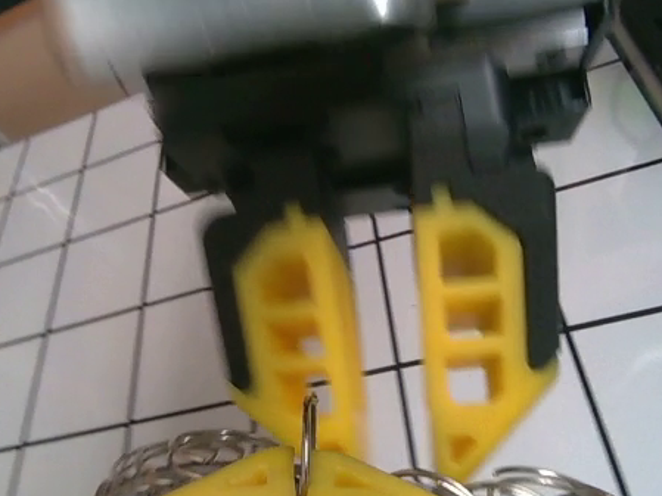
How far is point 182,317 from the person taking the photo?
448 millimetres

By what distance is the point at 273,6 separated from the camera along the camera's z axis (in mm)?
63

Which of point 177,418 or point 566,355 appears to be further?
point 177,418

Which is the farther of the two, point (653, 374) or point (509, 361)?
point (653, 374)

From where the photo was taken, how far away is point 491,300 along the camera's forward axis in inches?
4.59

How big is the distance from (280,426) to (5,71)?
0.752 m

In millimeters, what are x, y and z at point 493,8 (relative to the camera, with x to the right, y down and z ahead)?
(32, -48, 121)

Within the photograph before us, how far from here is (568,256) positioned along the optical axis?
0.368 meters

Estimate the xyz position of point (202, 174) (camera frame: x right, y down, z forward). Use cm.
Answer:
(-3.0, -1.7, 13.7)

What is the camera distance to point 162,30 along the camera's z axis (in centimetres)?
6.5

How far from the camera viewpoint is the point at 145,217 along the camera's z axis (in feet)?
1.734

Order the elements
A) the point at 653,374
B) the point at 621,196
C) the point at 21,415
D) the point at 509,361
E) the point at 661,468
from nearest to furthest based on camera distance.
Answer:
the point at 509,361 < the point at 661,468 < the point at 653,374 < the point at 621,196 < the point at 21,415

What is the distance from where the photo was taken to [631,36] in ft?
1.472

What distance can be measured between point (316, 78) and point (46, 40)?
0.685 m

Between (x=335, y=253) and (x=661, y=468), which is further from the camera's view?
(x=661, y=468)

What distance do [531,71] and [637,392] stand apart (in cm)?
24.4

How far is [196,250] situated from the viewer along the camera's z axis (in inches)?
18.99

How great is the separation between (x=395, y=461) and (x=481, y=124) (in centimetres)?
26.4

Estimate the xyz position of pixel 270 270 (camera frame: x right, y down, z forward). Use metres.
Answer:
(-0.013, 0.005, 0.121)

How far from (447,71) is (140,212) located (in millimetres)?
464

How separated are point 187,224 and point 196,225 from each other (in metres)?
0.010

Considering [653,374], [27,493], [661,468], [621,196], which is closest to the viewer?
[661,468]

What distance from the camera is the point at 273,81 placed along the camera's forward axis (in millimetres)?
121
